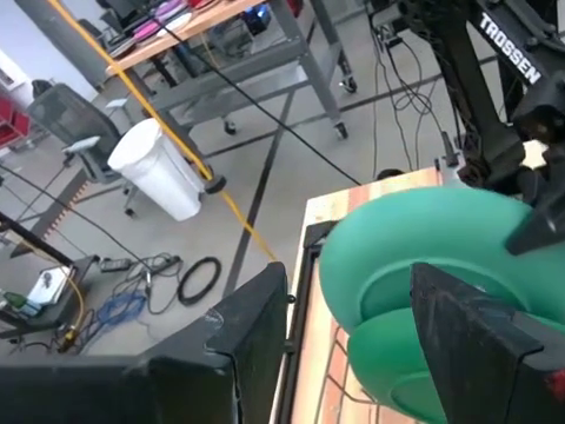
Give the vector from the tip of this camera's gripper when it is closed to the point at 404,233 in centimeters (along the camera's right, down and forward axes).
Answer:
(8.0, -0.2, 19.9)

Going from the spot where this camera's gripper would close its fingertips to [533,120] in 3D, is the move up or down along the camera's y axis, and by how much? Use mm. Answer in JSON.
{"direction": "up", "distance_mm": 96}

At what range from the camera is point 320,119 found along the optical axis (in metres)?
2.842

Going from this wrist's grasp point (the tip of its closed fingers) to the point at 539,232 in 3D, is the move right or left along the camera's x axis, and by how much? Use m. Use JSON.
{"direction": "right", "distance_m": 0.169}

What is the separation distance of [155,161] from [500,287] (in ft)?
7.999

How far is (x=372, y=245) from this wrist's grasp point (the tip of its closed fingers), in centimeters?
22.4

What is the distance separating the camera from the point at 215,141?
3.463 meters

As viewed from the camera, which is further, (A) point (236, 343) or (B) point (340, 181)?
(B) point (340, 181)

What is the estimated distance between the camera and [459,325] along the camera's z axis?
0.245ft

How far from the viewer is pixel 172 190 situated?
104.37 inches

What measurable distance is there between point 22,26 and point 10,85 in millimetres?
799

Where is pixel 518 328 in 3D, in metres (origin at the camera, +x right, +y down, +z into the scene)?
(0.042, 0.021, 0.064)

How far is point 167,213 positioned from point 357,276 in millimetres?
2814

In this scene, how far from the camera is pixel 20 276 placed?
3338mm

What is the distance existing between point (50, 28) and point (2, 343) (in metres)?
4.468

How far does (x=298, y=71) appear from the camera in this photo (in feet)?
7.840

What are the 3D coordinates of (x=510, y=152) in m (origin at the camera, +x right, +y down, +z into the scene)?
(0.342, -0.090, 0.542)

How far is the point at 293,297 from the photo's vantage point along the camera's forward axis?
29.29 inches

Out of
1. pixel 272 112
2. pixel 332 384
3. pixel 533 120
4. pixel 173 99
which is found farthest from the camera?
pixel 272 112

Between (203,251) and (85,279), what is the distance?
1.050 m

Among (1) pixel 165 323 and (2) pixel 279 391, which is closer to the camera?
(2) pixel 279 391

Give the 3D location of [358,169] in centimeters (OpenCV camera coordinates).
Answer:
(45.0, -25.3, 222.1)

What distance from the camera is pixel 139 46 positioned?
7.781 ft

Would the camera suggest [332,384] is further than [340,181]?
No

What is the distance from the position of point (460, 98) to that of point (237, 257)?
1.824m

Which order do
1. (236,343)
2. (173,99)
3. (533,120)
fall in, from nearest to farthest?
1. (236,343)
2. (533,120)
3. (173,99)

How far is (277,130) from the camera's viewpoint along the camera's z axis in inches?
120.53
